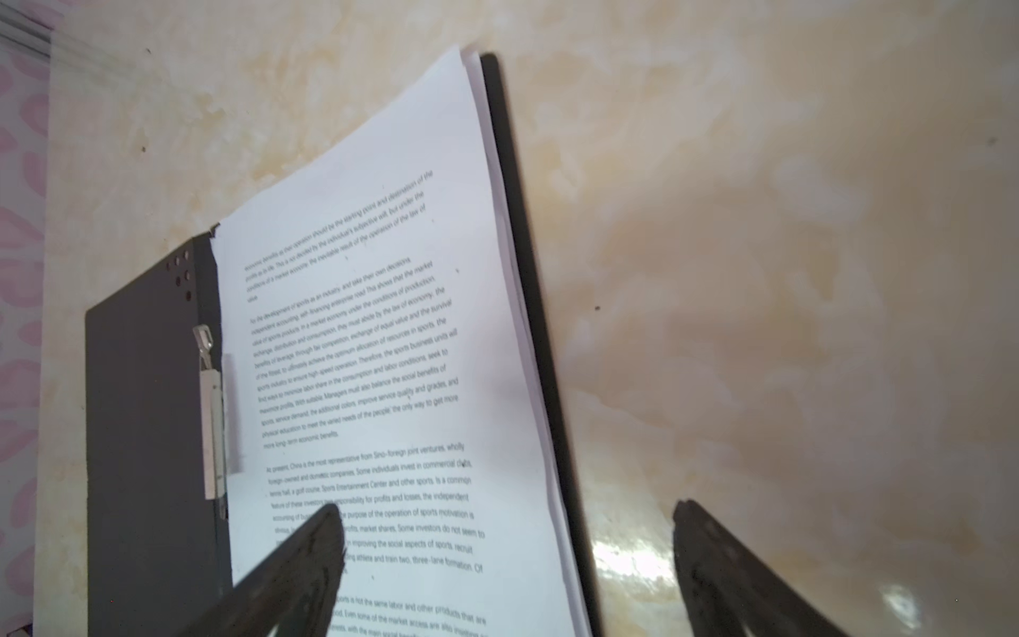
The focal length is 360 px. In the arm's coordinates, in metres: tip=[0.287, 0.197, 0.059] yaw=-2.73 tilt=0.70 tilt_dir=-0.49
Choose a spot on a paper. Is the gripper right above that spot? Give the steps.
Paper: pixel (383, 416)
Spot straight below the gripper: (559, 469)
Offset right in the image ≈ -0.088 m
Offset up in the image ≈ 0.012 m
Image right, in the arm's axes = (cos(yaw), sin(yaw)) = (cos(-2.73), sin(-2.73)) = (-0.916, -0.400)
Image up, in the arm's axes = (-sin(yaw), cos(yaw)) = (0.400, -0.916)
Move = offset right × image right + offset up × image up = -0.088 × (-0.916, -0.400) + 0.012 × (0.400, -0.916) = (0.085, 0.024) m
Goal = tip + move = (0.287, 0.197) + (0.085, 0.024) = (0.372, 0.221) m
Distance to move = √(0.085² + 0.024²) = 0.088 m
Lined up (within 0.02 m)? 0.088 ≥ 0.02, so no
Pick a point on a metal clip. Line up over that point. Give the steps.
Metal clip: pixel (214, 461)
Spot straight below the gripper: (559, 469)
Offset right in the image ≈ -0.205 m
Offset up in the image ≈ -0.019 m (as if seen from straight overhead; perspective puts the point's pixel above the landing spot)
Image right, in the arm's axes = (cos(yaw), sin(yaw)) = (cos(-2.73), sin(-2.73)) = (-0.916, -0.400)
Image up, in the arm's axes = (-sin(yaw), cos(yaw)) = (0.400, -0.916)
Move = offset right × image right + offset up × image up = -0.205 × (-0.916, -0.400) + (-0.019) × (0.400, -0.916) = (0.180, 0.099) m
Goal = tip + move = (0.287, 0.197) + (0.180, 0.099) = (0.467, 0.296) m
Distance to move = √(0.180² + 0.099²) = 0.205 m
Lined up before the move (within 0.02 m)? 0.205 ≥ 0.02, so no
